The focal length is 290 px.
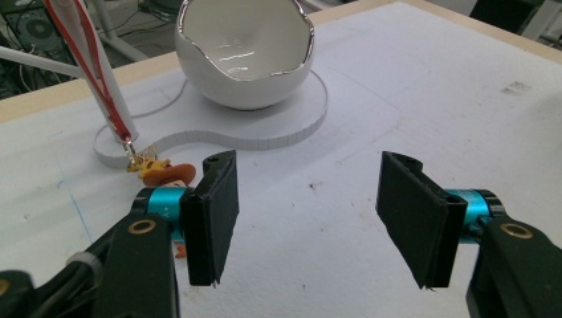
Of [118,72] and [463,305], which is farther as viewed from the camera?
[118,72]

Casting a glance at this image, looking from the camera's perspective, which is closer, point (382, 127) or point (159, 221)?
point (159, 221)

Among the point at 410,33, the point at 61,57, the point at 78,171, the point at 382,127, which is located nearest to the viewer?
the point at 78,171

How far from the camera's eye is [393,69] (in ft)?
1.35

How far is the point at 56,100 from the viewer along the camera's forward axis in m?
0.35

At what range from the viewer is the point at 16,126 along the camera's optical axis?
0.952 feet

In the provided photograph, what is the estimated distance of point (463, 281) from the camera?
210 mm

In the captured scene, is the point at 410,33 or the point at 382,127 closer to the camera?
the point at 382,127

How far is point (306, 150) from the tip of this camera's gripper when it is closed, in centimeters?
17.8

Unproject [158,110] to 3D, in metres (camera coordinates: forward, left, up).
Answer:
(0.299, 0.128, 0.051)

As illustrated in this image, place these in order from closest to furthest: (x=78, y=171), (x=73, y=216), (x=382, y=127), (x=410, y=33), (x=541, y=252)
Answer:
(x=541, y=252), (x=73, y=216), (x=78, y=171), (x=382, y=127), (x=410, y=33)

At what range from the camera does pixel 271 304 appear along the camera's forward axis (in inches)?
7.52

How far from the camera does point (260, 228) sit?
22.8 cm

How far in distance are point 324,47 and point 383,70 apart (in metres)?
0.10

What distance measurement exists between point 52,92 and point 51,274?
0.27m

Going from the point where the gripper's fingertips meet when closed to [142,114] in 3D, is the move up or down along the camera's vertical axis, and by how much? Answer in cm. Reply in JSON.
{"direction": "up", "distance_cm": 5.3}

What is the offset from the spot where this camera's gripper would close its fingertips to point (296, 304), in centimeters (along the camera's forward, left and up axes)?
(7.8, -0.1, -9.0)

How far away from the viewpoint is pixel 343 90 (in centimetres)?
36.5

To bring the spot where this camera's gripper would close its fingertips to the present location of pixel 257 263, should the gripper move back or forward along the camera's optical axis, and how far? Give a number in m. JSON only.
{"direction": "forward", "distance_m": 0.096}

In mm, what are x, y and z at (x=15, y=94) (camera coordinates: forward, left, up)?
(1247, 1161, 281)

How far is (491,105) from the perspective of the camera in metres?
0.36

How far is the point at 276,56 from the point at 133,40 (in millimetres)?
1895

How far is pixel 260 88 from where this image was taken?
0.841 ft

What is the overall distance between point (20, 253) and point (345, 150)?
27.7 cm

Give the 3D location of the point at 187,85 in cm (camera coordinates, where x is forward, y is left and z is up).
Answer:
(33.3, 10.9, 8.5)

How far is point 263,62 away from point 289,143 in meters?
0.10

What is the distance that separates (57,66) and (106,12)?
1885 millimetres
